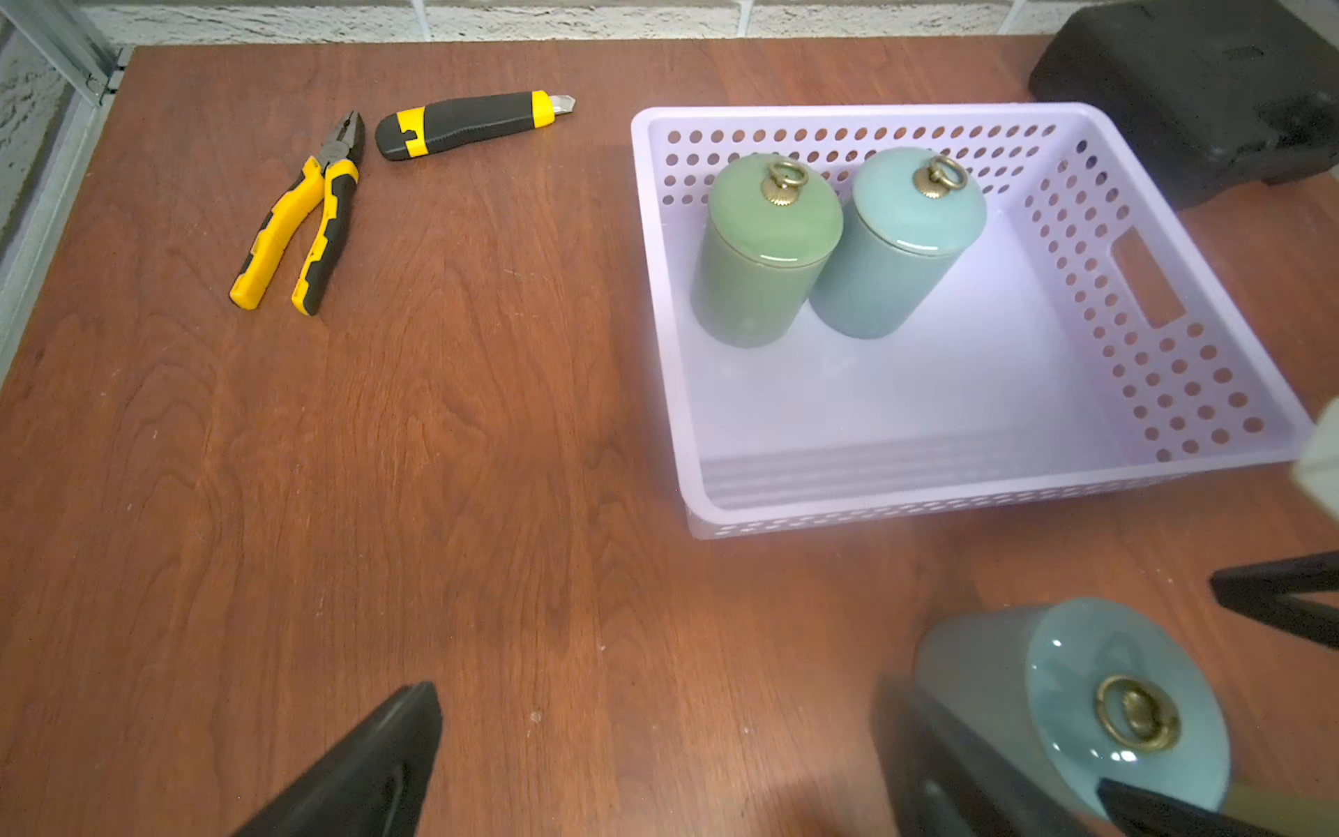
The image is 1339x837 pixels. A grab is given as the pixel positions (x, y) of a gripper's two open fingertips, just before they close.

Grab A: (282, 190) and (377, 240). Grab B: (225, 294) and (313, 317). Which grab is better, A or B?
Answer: A

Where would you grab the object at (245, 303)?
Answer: [[259, 213], [379, 225]]

